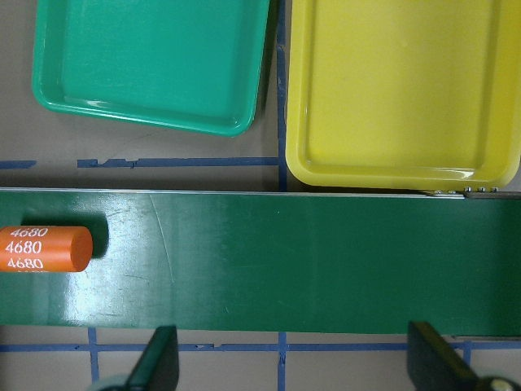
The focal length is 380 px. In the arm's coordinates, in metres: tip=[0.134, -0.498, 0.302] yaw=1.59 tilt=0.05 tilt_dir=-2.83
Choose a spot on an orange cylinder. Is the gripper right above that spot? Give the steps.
Orange cylinder: pixel (35, 248)
Spot straight below the gripper: (277, 236)
Gap right in the image ~ -0.239 m
Gap up in the image ~ -0.001 m
Image right, in the arm's axes = (cos(yaw), sin(yaw)) = (cos(1.59), sin(1.59)) = (-0.019, 1.000)
Image up, in the arm's axes = (-sin(yaw), cos(yaw)) = (-1.000, -0.019)
Move = gap right * image right + gap up * image up = -0.239 * (-0.019, 1.000) + (-0.001) * (-1.000, -0.019) = (0.006, -0.239) m
Goal = tip + move = (0.134, -0.498) + (0.006, -0.239) = (0.140, -0.737) m
Length of the move = sqrt(0.006**2 + (-0.239)**2) = 0.239 m
Lined up (within 0.02 m)? 0.239 >= 0.02, so no
